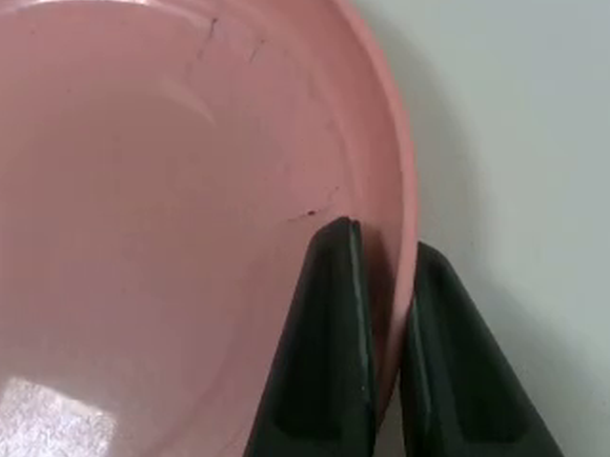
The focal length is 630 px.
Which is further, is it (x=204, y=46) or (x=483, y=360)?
(x=204, y=46)

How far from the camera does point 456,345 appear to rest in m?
0.094

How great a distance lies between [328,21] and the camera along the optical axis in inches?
5.85

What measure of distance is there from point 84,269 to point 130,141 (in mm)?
35

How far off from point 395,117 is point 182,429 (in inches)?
3.24

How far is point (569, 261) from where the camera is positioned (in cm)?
14.8

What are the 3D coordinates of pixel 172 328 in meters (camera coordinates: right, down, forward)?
(-0.031, 0.023, 0.145)

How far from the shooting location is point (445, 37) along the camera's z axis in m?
0.173

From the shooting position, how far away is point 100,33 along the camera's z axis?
175 millimetres

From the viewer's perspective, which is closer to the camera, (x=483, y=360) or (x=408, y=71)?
(x=483, y=360)

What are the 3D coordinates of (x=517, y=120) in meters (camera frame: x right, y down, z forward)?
(0.056, -0.028, 0.162)

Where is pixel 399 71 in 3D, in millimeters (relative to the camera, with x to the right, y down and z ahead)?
(26, -42, 170)

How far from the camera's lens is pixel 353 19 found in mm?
141

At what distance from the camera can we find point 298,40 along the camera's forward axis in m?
0.156

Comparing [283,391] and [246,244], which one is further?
[246,244]

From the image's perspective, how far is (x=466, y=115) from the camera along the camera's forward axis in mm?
164

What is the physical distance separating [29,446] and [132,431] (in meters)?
0.023

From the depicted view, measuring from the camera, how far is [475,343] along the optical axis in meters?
0.093

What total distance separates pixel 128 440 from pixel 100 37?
0.108m

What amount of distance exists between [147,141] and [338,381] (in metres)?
0.097

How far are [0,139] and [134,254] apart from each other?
0.052 meters
